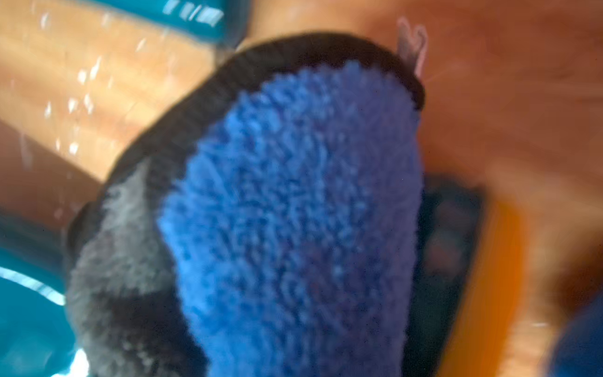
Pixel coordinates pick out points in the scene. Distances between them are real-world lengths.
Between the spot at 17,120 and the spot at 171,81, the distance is 0.113m.
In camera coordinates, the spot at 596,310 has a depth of 0.112m.
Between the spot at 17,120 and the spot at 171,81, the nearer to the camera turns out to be the spot at 171,81.
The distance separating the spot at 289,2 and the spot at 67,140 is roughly 0.150m.
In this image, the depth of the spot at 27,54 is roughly 0.181m.
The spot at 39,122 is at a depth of 0.189m.
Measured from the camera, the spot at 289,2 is 0.141m away.
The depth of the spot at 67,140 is 0.187m.
